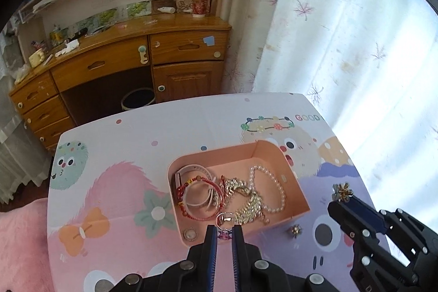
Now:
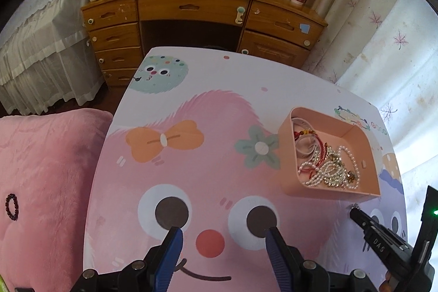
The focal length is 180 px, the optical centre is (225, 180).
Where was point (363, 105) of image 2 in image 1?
[282, 100]
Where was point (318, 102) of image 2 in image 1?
[218, 127]
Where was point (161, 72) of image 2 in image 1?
[69, 163]
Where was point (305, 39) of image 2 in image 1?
[214, 51]
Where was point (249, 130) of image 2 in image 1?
[143, 198]
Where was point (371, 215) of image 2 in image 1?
[315, 225]
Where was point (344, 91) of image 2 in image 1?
[254, 96]
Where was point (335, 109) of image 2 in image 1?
[241, 125]
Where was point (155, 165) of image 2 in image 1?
[83, 256]
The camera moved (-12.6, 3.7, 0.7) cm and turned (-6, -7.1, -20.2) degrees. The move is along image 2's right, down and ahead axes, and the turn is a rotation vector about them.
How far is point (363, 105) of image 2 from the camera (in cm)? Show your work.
In image 1: (282, 100)
Lens distortion: too large to triangulate
Depth ≈ 36.4 cm
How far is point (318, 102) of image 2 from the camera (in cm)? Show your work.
In image 1: (218, 127)
Lens distortion: too large to triangulate
Depth ≈ 31.5 cm
